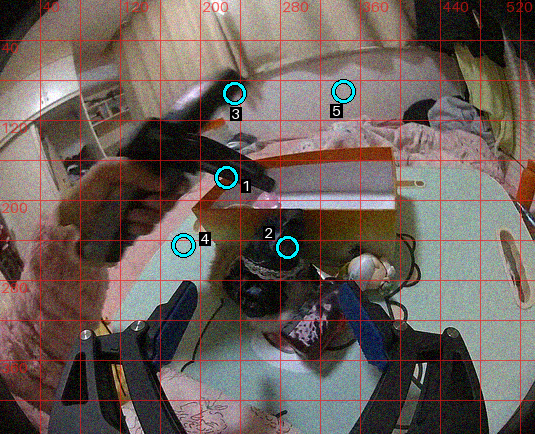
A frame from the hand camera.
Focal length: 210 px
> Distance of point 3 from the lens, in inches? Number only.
6.2
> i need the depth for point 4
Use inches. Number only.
13.3
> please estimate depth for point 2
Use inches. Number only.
5.7
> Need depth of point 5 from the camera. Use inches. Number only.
42.2
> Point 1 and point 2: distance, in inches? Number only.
3.3
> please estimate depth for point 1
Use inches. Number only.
6.9
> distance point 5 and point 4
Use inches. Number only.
53.0
